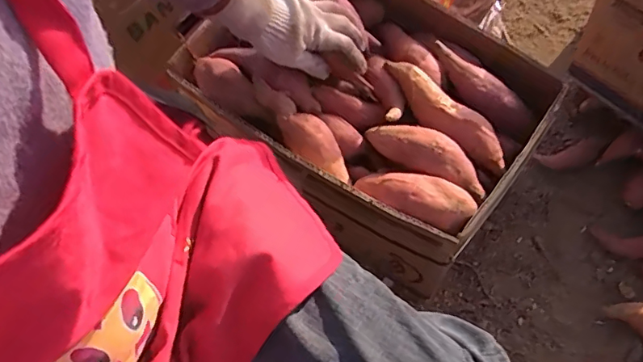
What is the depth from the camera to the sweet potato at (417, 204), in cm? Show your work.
Opposite edges: (362, 177), (467, 223)
Actual size across the view ≈ 13.5 cm
Size in the image = √((467 − 362)² + (223 − 177)²) = 115 px
Focal length ≈ 510 px
Distance = focal length × actual size ÷ size in the image = 510 × 13.5 ÷ 115 = 59.9 cm
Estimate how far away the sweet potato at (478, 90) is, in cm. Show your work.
Opposite edges: (434, 50), (533, 130)
Actual size across the view ≈ 16.9 cm
Size in the image = √((533 − 434)² + (130 − 50)²) = 127 px
Distance = focal length × actual size ÷ size in the image = 510 × 16.9 ÷ 127 = 67.9 cm
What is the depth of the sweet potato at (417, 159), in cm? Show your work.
Opposite edges: (365, 137), (482, 186)
Actual size across the view ≈ 15.5 cm
Size in the image = √((482 − 365)² + (186 − 137)²) = 127 px
Distance = focal length × actual size ÷ size in the image = 510 × 15.5 ÷ 127 = 62.2 cm
